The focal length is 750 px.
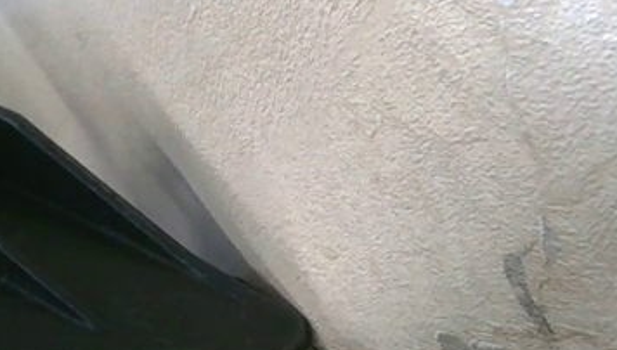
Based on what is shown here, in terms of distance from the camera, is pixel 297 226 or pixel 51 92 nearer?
pixel 297 226

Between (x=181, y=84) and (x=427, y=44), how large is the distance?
0.235 ft

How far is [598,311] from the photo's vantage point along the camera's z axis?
8.6cm

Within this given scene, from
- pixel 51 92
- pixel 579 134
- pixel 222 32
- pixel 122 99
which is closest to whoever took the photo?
pixel 579 134

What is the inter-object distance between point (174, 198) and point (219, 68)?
46mm

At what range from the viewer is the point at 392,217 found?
4.40 inches

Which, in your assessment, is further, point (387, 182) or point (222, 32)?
point (222, 32)

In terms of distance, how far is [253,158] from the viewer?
14.0 cm

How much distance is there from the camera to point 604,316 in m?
0.086

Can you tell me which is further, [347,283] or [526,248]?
[347,283]

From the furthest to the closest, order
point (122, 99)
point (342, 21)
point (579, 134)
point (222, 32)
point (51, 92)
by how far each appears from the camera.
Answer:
point (51, 92) → point (122, 99) → point (222, 32) → point (342, 21) → point (579, 134)

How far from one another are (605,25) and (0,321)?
10.6 cm

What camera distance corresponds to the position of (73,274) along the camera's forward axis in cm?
14.0

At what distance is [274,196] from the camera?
13.8 cm

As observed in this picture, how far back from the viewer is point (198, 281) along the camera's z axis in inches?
5.65

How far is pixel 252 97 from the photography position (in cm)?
13.4

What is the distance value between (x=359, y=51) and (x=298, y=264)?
0.047 m

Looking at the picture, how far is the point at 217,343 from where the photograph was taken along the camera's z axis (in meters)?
0.133

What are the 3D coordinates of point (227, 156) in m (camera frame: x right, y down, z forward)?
(-0.016, -0.003, 0.148)

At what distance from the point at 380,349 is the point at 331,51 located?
0.050m

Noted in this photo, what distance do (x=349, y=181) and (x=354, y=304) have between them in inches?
0.91

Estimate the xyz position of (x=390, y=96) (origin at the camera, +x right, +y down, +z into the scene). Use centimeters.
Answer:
(1.1, -1.1, 10.4)

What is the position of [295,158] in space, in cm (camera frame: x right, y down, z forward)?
(-0.2, -0.3, 12.8)
